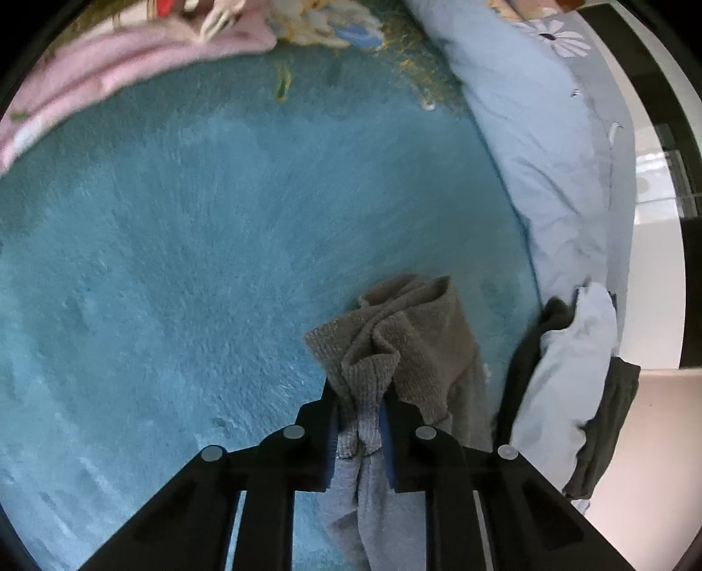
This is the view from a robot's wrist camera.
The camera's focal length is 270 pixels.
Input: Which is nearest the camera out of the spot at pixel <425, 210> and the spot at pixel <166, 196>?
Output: spot at pixel <166, 196>
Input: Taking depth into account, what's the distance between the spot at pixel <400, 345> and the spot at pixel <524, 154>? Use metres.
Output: 0.309
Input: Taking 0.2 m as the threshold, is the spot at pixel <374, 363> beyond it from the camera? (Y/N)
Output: N
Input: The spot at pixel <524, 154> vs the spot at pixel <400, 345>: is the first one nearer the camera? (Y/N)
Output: N
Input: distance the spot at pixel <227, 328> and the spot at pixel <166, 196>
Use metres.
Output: 0.074
